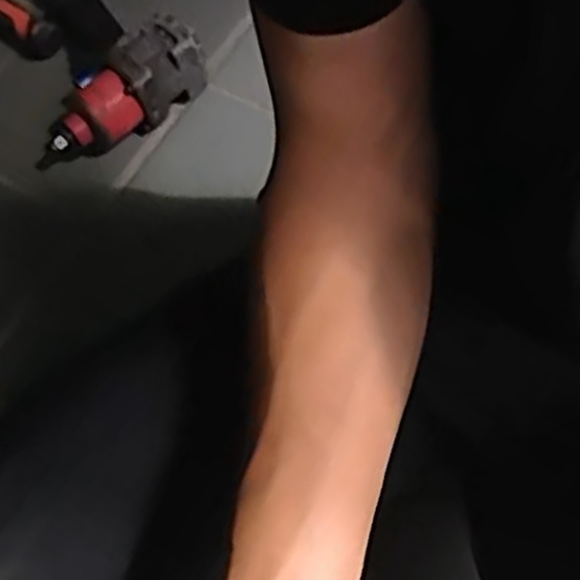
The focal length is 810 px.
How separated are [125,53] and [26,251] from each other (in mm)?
226

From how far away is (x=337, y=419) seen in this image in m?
0.333

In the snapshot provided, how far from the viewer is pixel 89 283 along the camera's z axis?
0.844 meters

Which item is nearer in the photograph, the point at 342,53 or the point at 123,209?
the point at 342,53

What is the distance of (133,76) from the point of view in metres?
0.870

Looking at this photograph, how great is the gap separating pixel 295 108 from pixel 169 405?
6.91 inches

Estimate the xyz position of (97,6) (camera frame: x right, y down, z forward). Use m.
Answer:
(-0.207, -0.303, 0.969)

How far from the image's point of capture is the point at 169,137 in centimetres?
92.3

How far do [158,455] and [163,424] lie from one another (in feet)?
0.055

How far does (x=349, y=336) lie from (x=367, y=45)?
0.112 m

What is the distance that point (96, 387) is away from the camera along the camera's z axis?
447mm

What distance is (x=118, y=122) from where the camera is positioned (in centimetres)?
89.1

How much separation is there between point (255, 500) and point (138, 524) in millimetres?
124

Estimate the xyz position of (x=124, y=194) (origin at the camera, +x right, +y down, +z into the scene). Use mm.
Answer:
(-171, -95, 891)

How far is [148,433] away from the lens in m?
0.433

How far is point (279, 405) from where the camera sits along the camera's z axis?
0.340 metres

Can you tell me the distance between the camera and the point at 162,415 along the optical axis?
17.16 inches

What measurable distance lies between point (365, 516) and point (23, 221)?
25.46 inches

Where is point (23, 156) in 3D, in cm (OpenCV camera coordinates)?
(-28.0, -13.5, 91.5)
